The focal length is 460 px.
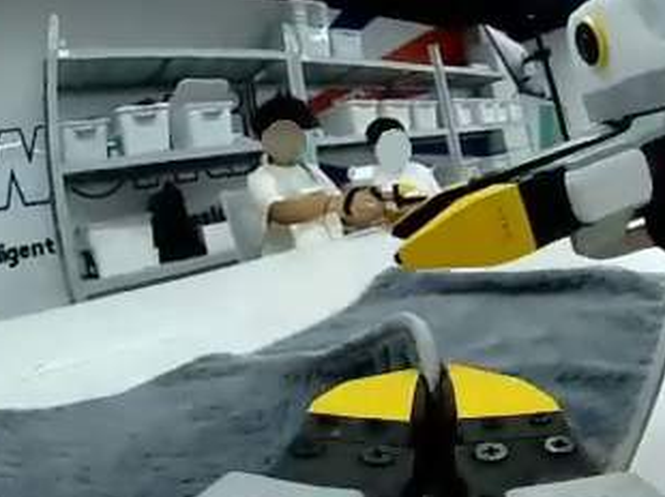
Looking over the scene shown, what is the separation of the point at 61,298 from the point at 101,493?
2.64 metres

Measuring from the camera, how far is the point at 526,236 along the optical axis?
15.1 centimetres

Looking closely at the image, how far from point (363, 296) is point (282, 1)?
3.58 meters

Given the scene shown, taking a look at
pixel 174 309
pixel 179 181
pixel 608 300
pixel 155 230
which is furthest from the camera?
pixel 179 181

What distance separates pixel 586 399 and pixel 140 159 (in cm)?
223.8

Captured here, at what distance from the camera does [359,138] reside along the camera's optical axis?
302.8cm

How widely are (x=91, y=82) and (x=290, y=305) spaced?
93.74 inches

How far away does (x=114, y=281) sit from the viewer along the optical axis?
6.821ft

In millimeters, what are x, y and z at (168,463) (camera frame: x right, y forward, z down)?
(-94, 220, 120)

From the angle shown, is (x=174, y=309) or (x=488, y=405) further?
(x=174, y=309)

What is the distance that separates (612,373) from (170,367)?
1.241ft

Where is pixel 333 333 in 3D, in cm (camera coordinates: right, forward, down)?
(-0.1, 43.0, 8.1)

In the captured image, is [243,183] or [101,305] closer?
[101,305]

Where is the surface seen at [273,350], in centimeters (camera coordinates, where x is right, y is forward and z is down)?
(-5.7, 41.6, 9.5)

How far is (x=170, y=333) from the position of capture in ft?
1.85

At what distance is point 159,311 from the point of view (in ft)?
2.45

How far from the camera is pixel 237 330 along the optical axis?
20.84 inches

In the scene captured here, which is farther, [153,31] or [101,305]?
[153,31]

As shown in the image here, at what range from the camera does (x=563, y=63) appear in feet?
16.17

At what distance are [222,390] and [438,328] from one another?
18.3 centimetres

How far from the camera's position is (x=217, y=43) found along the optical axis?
9.935ft

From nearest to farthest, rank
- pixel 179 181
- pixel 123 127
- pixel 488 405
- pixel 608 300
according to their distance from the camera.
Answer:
pixel 488 405 < pixel 608 300 < pixel 123 127 < pixel 179 181

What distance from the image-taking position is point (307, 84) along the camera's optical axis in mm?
3269
